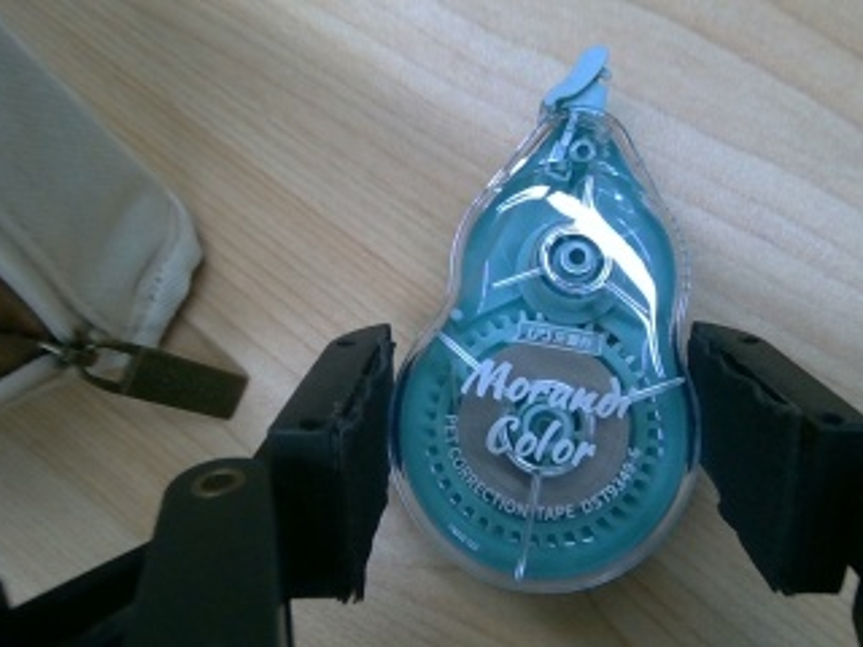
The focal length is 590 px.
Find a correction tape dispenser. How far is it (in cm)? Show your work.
Position in the image: (543, 413)
Edges: (524, 140), (554, 592)
Size in the image = √((554 - 524)² + (592 - 140)²) = 453 px
Actual size ≈ 6.6 cm
Distance = focal length · actual size / size in the image = 590 · 6.6 / 453 = 8.6 cm
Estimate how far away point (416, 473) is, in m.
0.085
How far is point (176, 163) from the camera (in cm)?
13.0
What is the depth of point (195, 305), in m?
0.126
